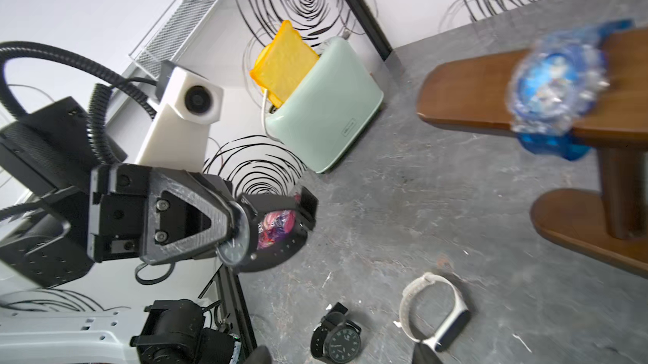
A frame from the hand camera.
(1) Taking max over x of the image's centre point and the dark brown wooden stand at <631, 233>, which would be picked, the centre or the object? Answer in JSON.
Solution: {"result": "the object"}
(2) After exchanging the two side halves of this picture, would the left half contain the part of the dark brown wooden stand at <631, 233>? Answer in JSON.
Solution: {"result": "yes"}
